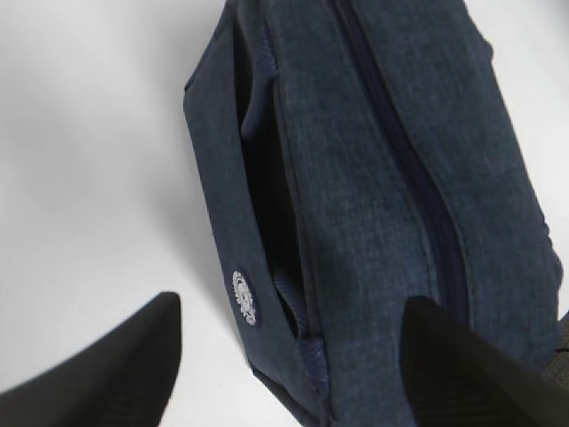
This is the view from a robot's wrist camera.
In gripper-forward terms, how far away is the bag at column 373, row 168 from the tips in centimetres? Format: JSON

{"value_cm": 3.3}

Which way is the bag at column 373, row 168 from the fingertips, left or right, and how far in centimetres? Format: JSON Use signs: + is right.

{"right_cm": 2.5}

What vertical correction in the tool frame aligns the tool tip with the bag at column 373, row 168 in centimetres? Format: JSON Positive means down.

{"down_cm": -3.5}

